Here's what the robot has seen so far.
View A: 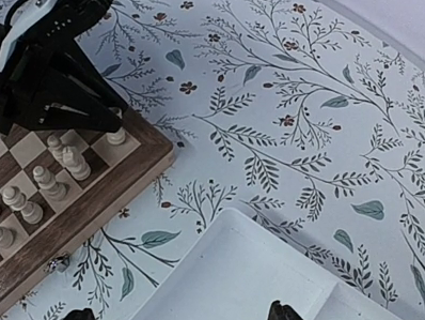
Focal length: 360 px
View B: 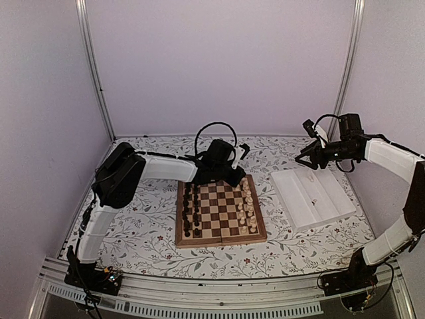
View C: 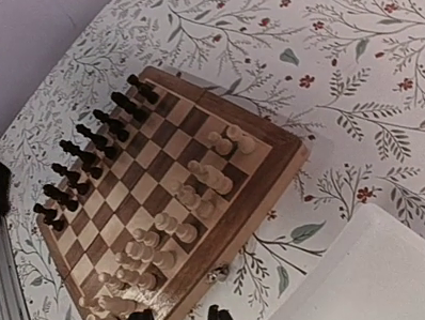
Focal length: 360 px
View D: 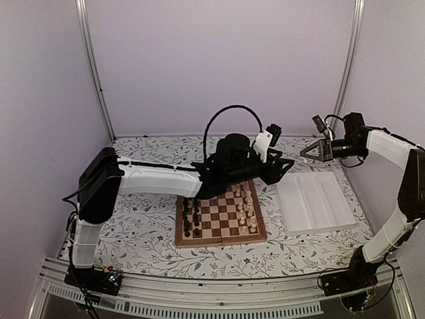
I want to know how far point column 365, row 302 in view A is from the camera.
Around 24 cm.
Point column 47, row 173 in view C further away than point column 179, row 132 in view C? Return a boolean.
True
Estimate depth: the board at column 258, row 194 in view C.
Around 32 cm.
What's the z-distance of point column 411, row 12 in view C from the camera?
Around 33 cm.
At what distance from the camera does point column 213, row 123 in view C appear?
Around 39 cm.
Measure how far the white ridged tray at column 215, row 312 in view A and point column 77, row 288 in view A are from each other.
Around 12 cm.
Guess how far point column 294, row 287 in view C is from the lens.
Around 29 cm.
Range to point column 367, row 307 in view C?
Around 25 cm.
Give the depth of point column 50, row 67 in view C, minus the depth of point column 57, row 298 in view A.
58 cm.
